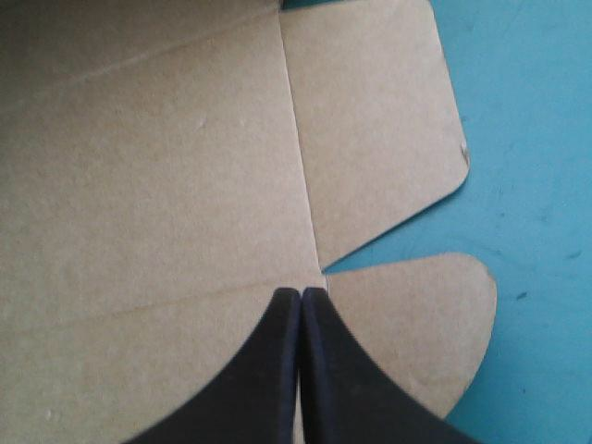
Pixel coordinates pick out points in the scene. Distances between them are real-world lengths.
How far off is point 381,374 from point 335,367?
0.3 inches.
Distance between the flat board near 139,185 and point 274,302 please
9.4 inches.
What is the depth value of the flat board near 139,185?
12.6 inches.
